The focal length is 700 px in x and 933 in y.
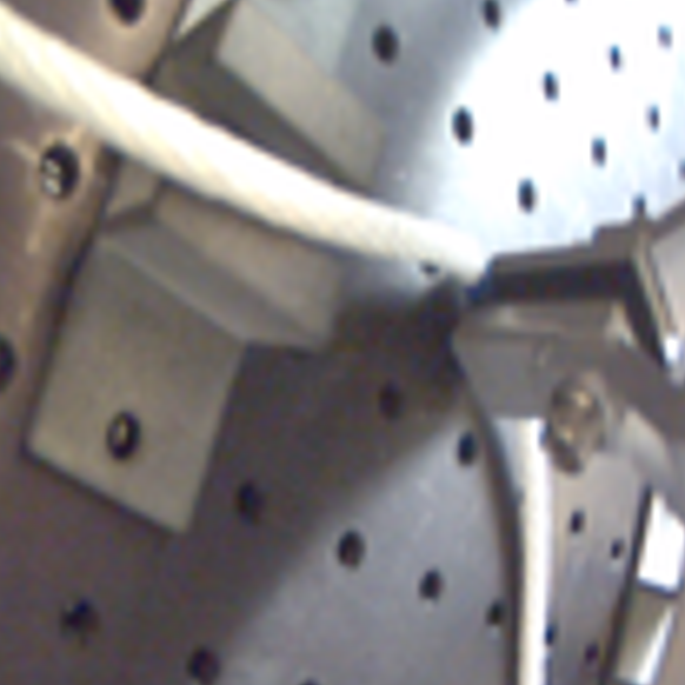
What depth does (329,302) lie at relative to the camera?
0.316ft

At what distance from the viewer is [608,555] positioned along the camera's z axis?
192 millimetres

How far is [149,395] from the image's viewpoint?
0.107 metres

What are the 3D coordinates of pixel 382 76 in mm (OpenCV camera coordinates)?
(8, -40, 136)

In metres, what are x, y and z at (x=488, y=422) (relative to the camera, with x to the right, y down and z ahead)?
(0.033, 0.014, 0.157)

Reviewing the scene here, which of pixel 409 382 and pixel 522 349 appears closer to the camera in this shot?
pixel 522 349

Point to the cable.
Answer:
(222, 176)

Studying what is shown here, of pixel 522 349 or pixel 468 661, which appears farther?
pixel 468 661

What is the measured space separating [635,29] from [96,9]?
161 mm

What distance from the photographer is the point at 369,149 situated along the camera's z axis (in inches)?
3.94

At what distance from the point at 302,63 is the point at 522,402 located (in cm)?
6.2

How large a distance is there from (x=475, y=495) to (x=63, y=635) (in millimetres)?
92

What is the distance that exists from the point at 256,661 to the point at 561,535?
0.091 m

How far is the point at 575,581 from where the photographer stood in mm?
181

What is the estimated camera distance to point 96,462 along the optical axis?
10.2 centimetres

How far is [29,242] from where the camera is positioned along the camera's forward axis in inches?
3.84

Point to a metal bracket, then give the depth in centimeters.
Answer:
(189, 302), 11.0 centimeters

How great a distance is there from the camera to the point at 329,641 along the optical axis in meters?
0.133

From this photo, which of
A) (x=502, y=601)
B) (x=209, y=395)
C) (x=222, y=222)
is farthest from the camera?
(x=502, y=601)
